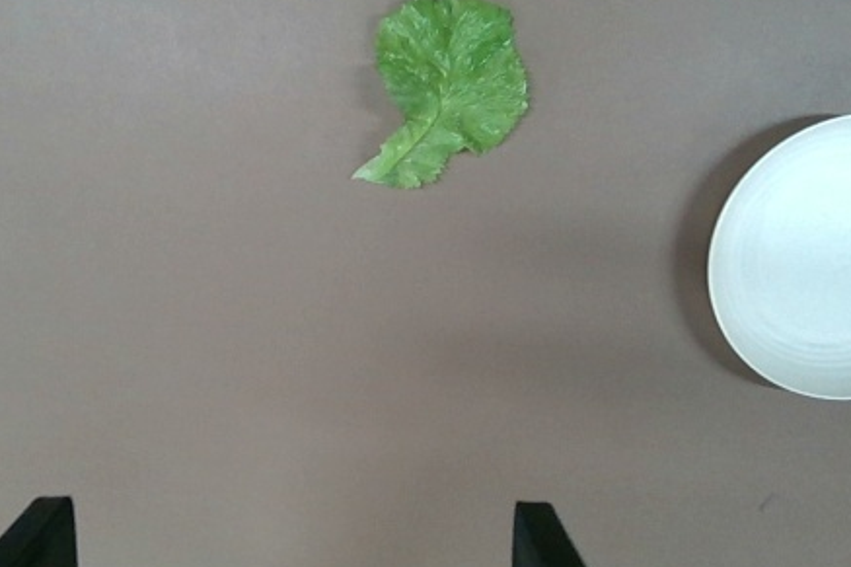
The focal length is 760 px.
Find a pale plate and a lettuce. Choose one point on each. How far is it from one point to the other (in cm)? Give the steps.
Pale plate: pixel (834, 240), depth ≈ 59.5 cm
Lettuce: pixel (448, 61), depth ≈ 58.5 cm
Difference across the image ≈ 33.8 cm
Depth difference = 59.5 − 58.5 = 1.0 cm
Straight-line distance = √(difference across the image² + depth difference²) = √(33.8² + 1.0²) = 33.8 cm
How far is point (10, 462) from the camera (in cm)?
69.0
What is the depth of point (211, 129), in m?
0.618
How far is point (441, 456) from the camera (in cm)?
66.3
